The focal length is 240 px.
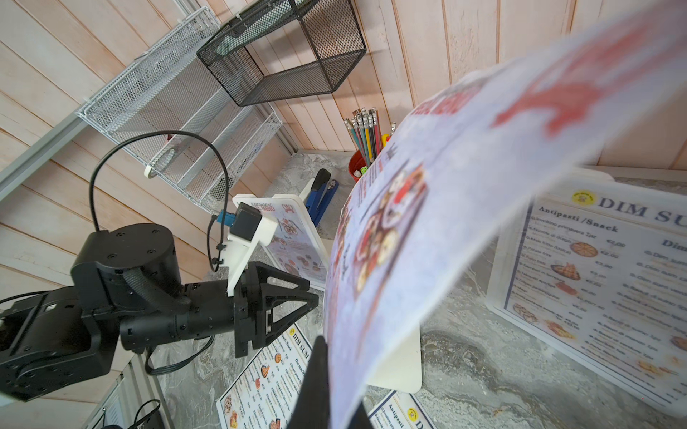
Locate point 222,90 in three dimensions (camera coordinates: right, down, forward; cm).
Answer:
(-26.0, -27.3, 58.3)

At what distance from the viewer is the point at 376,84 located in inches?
20.23

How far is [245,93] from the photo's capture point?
24.30 inches

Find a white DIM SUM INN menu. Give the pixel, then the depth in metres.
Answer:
(602, 267), 0.210 metres

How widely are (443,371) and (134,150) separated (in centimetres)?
75.2

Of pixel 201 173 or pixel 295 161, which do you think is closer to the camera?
pixel 201 173

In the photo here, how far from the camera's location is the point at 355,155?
0.496 meters

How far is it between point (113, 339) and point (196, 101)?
0.616 meters

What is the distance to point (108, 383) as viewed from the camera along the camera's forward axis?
0.653 metres

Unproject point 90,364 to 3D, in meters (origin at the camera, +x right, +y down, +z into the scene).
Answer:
(-0.213, 0.128, 0.213)

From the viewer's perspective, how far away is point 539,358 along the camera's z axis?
0.293 m

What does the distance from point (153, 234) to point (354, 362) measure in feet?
0.768

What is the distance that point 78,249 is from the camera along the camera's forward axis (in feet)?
1.838

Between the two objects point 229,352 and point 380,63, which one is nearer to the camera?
point 380,63

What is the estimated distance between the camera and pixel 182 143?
1.954ft

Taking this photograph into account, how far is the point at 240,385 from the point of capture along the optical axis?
470 millimetres

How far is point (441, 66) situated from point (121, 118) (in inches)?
24.94

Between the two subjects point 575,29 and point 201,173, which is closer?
point 575,29
